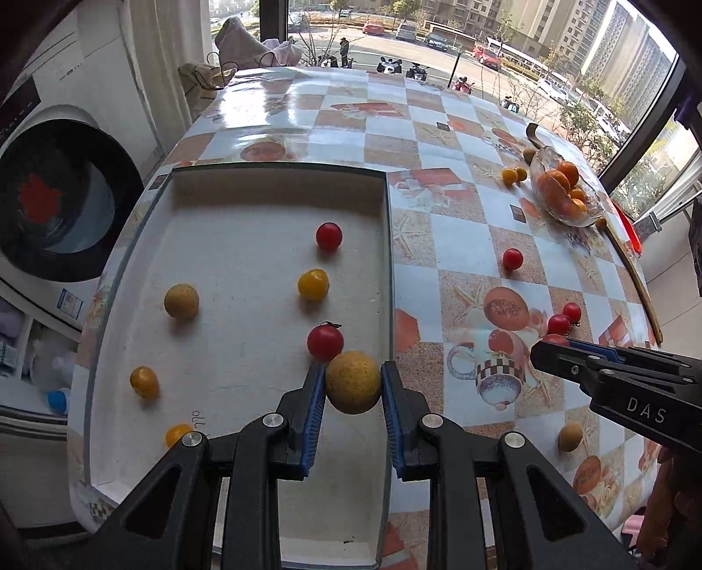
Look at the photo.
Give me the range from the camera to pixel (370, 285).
20.5 cm
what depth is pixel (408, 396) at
9.3 cm
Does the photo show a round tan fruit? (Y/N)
Y
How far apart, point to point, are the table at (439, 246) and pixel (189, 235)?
22.6 cm
